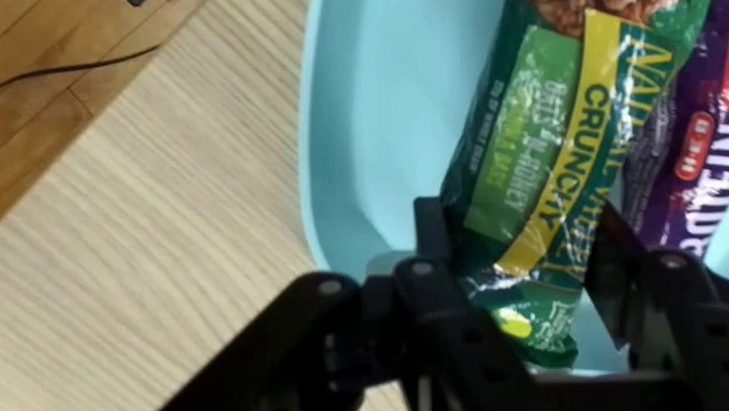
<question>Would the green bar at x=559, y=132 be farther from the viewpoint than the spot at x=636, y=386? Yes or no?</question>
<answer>Yes.</answer>
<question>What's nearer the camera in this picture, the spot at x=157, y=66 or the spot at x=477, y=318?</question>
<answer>The spot at x=477, y=318.</answer>
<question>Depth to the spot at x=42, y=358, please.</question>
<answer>278 mm.</answer>
